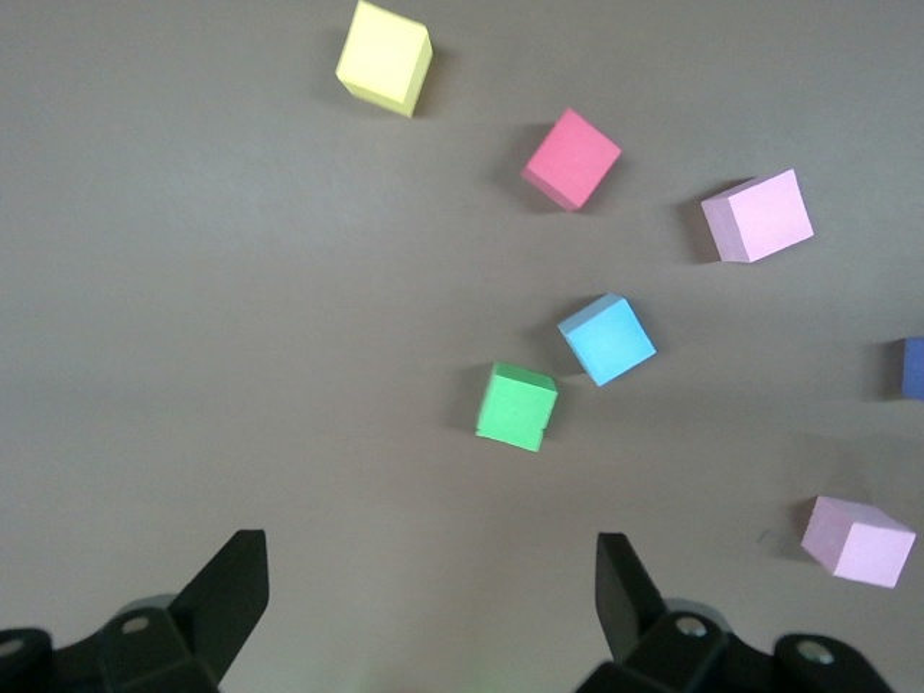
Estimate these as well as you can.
[request] In a top-to-bottom list of what's in the photo, would the light blue cube @ (608, 340) be placed ahead of the pink block @ (758, 217)?
[reply] No
[request] After trading the spots of the pink foam cube @ (575, 155) and the pink block @ (758, 217), which way would the pink foam cube @ (575, 155) have moved in the picture, right or left?
[reply] Right
[request] In Hebrew reading order, which of the pink block @ (758, 217) or the light blue cube @ (608, 340) would be read last?
[reply] The light blue cube
[request] With a dark bar growing down from the image's top, would the light blue cube @ (608, 340) stay uncovered longer than the pink foam cube @ (575, 155)?
[reply] Yes
[request] To hold on to the light blue cube @ (608, 340) with a single half-width crop, which side should I cut away, right or left?
[reply] Left
